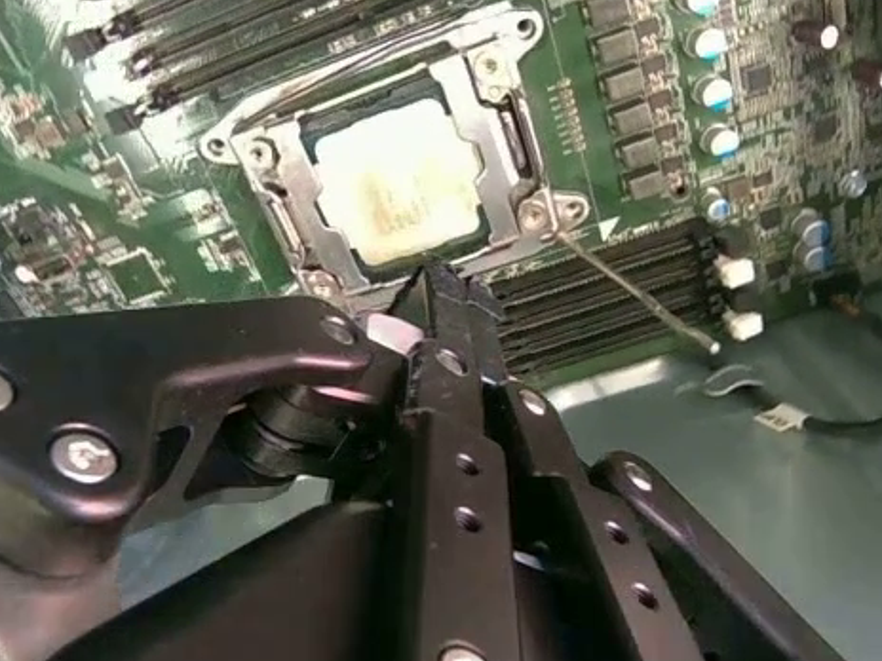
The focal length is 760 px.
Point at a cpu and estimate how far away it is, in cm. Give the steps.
Location: (392, 185)
Endpoints: (321, 210), (471, 158)
Apparent size = √((471 − 321)² + (210 − 158)²) = 159 px
True size ≈ 4.7 cm
Depth = focal length × true size / apparent size = 760 × 4.7 / 159 = 22.5 cm
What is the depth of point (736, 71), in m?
0.209
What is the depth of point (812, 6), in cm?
20.1
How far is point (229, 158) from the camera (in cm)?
22.4
